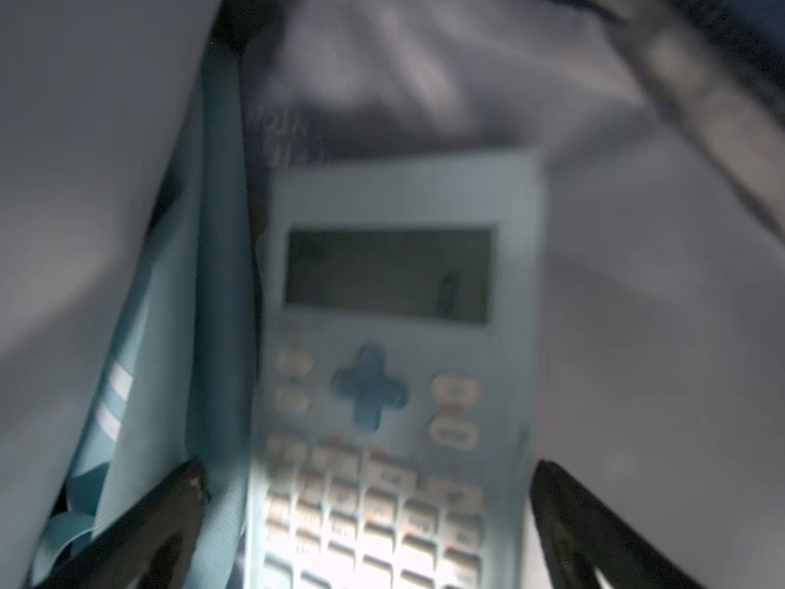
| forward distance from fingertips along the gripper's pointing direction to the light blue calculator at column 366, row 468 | 7 millimetres. |
